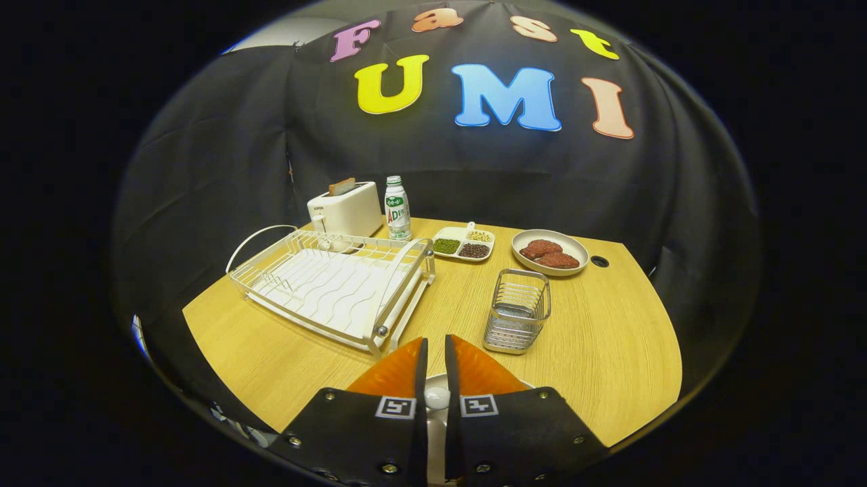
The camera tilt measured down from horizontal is 29 deg.
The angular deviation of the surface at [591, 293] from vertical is 90 deg.
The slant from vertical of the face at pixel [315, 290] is 89 deg.
